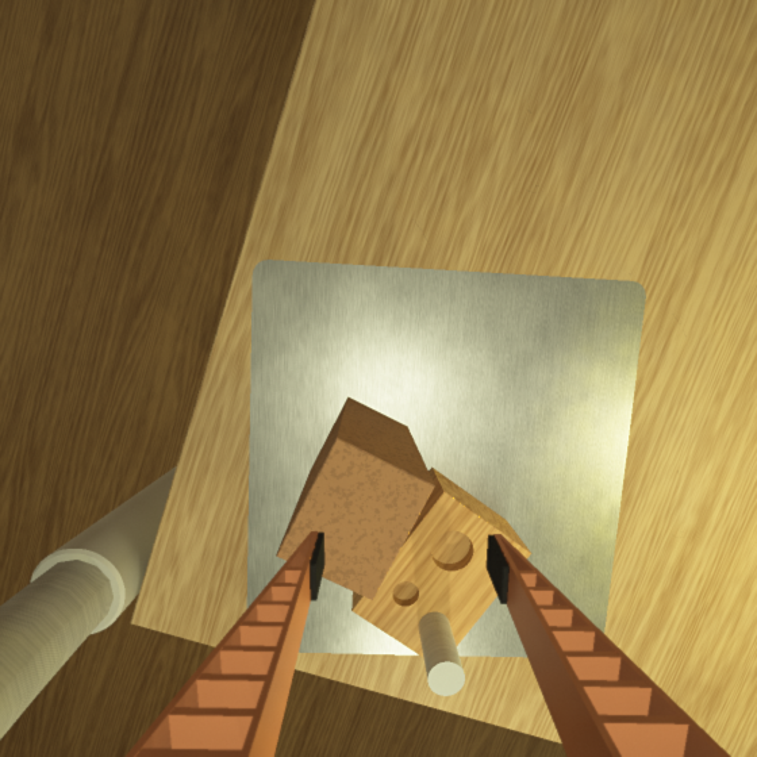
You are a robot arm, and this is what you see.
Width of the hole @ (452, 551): 4 cm
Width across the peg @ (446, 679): 3 cm
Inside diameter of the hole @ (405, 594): 2 cm
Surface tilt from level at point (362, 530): 0°
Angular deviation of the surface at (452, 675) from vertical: 90°
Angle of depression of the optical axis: 83°
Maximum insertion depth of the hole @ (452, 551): 1 cm
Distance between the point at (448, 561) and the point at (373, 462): 18 cm
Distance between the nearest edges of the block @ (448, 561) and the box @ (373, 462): 3 cm
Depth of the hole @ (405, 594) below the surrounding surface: 1 cm
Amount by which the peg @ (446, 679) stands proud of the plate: 5 cm
